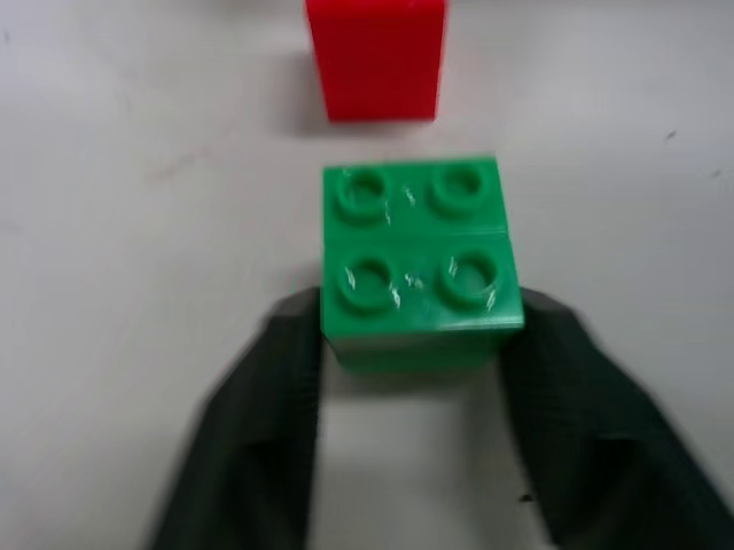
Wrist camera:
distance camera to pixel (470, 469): 9.3 centimeters
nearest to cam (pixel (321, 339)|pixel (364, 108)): pixel (321, 339)
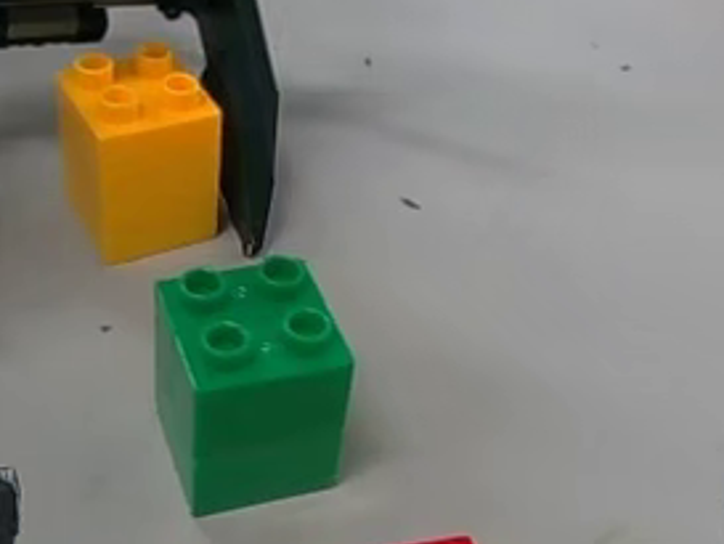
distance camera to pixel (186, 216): 25.7 centimeters
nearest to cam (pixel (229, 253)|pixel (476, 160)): pixel (229, 253)
